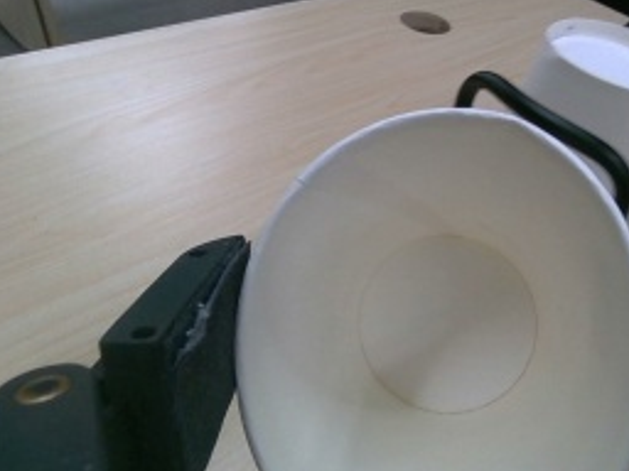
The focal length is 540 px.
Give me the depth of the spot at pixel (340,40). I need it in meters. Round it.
0.46 meters, roughly.
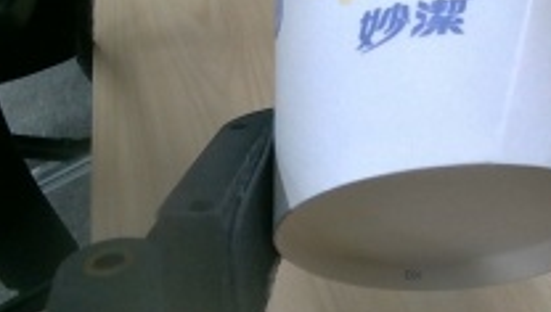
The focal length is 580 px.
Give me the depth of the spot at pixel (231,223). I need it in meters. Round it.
0.07 meters, roughly.
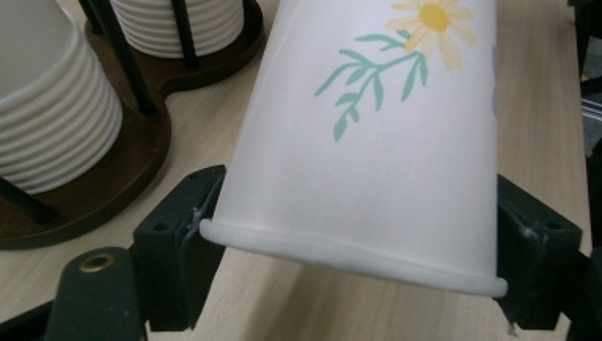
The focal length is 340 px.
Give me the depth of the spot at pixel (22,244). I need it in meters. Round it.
0.14 meters, roughly.
